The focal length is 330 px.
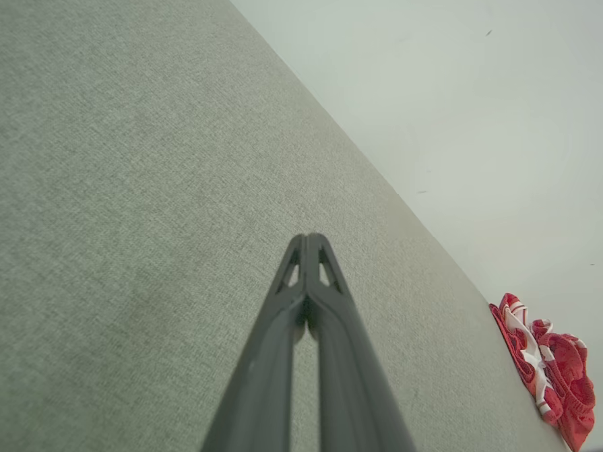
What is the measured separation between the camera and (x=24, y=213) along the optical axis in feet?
0.39

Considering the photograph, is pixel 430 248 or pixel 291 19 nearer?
pixel 430 248

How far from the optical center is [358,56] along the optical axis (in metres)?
0.52

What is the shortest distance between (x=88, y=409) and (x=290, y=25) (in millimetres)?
558

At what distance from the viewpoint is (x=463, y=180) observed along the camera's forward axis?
0.62 meters

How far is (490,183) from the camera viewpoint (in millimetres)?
614

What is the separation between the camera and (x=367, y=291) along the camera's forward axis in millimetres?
246

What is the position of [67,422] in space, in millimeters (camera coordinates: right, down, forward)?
(-78, 66, 107)

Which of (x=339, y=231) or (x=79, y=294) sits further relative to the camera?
(x=339, y=231)

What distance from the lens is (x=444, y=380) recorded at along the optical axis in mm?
276

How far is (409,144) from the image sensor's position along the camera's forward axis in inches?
23.46

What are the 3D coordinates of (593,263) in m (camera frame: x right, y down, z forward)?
(0.611, 0.080, 0.676)

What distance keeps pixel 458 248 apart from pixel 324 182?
0.55 metres

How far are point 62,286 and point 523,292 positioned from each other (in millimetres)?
875

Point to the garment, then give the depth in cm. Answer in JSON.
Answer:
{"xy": [550, 373], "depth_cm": 45.6}

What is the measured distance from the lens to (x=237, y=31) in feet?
1.00

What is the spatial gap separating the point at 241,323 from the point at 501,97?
1.870ft
